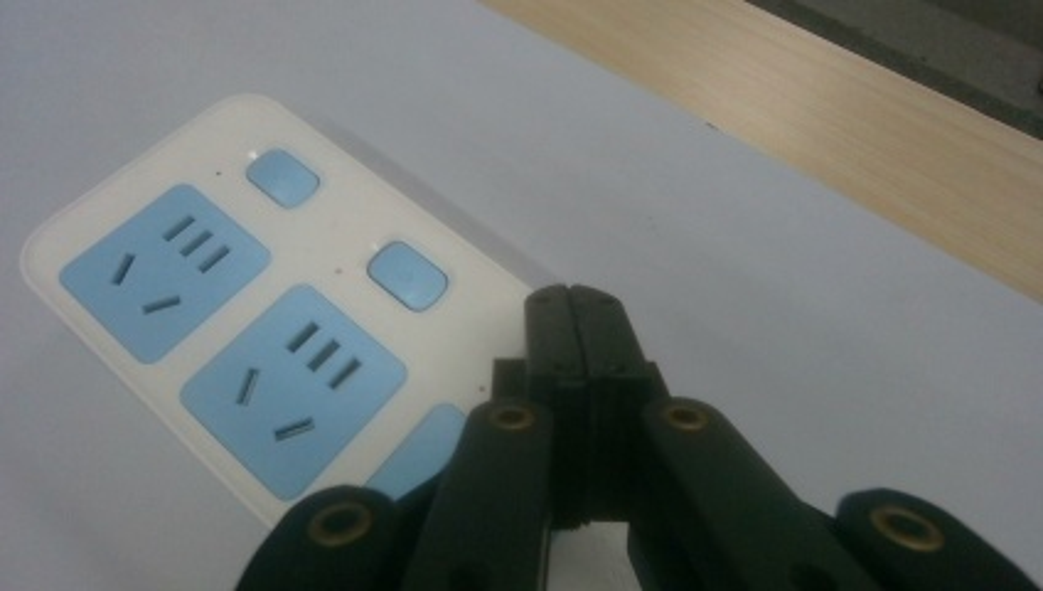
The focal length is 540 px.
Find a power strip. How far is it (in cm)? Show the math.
Position in the image: (301, 318)
Endpoints: (165, 421), (395, 191)
Apparent span = √((395 - 165)² + (421 - 191)²) = 325 px
Physical span ≈ 6.9 cm
Distance = focal length · physical span / apparent span = 540 · 6.9 / 325 = 11.5 cm
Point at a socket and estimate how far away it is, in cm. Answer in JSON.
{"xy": [175, 262], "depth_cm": 12.1}
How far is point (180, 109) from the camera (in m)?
0.177
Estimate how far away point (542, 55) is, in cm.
19.5
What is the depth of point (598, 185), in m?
0.172
